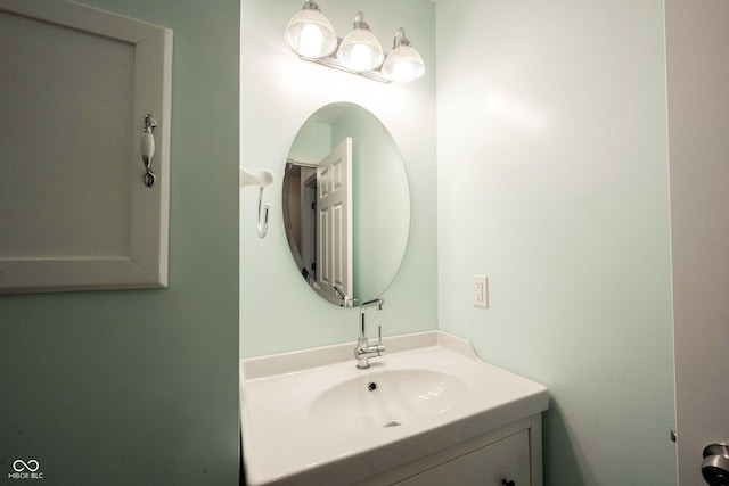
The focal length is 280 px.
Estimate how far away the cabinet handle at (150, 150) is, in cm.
44.1
